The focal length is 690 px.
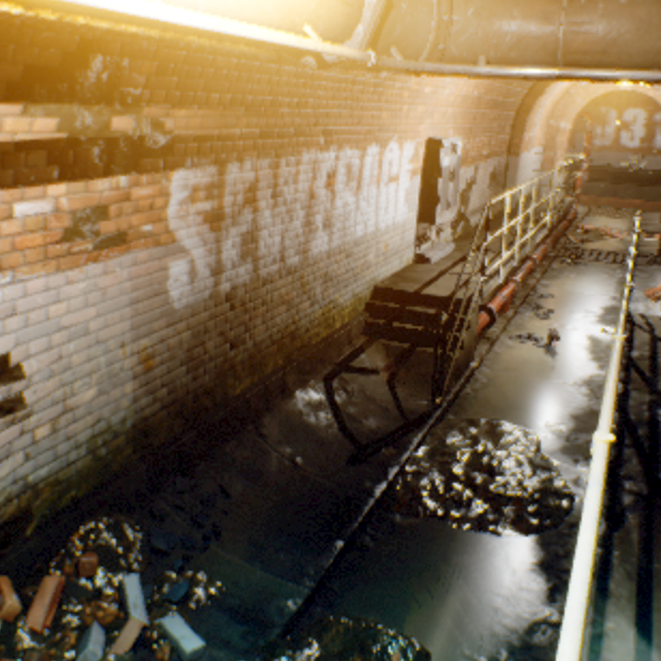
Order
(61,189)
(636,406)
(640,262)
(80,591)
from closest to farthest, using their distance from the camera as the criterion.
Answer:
(61,189), (80,591), (636,406), (640,262)

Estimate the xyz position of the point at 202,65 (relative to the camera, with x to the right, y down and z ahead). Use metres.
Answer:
(-0.89, -1.87, 4.70)

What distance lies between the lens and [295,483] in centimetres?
599

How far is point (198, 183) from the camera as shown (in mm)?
5231

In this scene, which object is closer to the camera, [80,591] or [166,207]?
[80,591]

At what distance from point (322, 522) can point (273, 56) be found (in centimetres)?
367

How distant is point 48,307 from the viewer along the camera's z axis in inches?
165

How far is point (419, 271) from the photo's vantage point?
10.1 m

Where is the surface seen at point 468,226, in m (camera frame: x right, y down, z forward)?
(2.83, -2.17, 13.66)

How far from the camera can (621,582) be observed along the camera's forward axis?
3.63 metres

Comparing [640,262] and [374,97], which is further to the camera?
[640,262]

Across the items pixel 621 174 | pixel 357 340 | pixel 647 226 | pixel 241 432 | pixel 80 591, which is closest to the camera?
pixel 80 591

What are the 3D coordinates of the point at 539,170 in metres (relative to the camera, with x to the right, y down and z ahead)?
(6.33, -4.89, 20.05)

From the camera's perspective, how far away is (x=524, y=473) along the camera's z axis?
6443mm

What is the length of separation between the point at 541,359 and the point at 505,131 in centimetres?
772

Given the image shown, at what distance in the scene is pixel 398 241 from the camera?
9.87m

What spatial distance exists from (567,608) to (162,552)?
3731 millimetres

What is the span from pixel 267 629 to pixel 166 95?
3.51 meters

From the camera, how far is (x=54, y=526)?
176 inches

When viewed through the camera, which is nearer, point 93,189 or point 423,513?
point 93,189

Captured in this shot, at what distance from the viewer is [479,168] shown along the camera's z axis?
45.2 ft

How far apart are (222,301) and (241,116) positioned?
1552 mm

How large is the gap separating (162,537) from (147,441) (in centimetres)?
75
